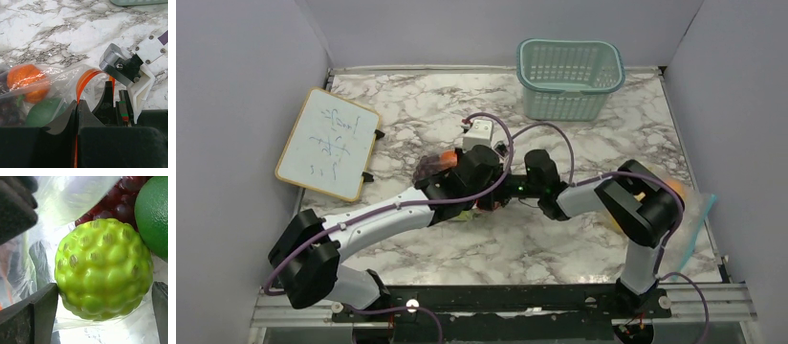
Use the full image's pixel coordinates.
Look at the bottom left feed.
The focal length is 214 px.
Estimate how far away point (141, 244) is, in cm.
14.5
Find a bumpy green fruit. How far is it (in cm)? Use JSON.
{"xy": [103, 269], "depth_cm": 12.9}
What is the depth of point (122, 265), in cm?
13.2
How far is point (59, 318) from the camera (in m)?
0.330
